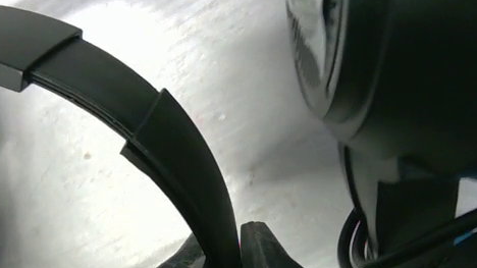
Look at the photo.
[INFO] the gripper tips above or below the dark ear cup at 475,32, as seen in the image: Below
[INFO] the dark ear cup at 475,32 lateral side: Right
